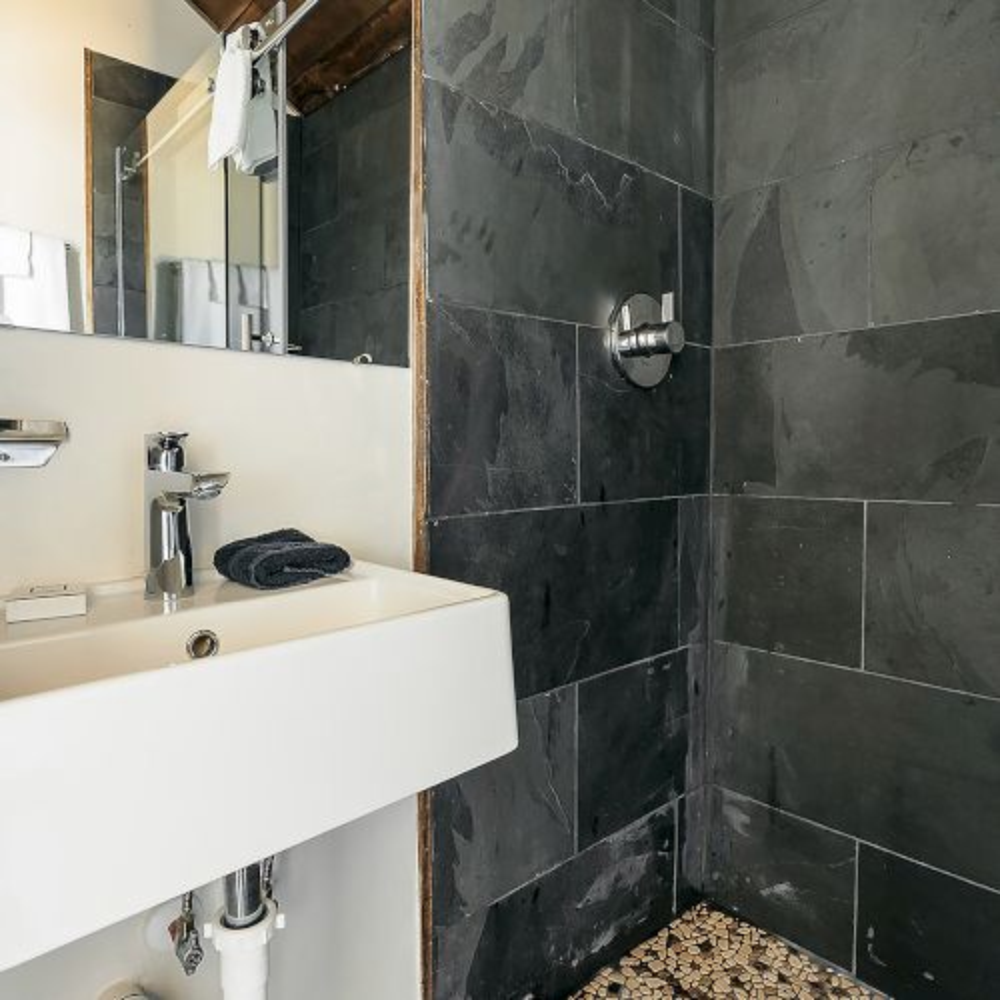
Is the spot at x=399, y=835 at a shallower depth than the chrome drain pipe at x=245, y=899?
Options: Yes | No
No

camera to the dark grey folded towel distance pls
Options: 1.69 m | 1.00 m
1.00 m

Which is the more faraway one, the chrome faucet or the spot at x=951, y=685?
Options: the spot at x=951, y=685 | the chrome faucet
the spot at x=951, y=685

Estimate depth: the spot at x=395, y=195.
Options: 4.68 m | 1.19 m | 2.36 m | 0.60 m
1.19 m

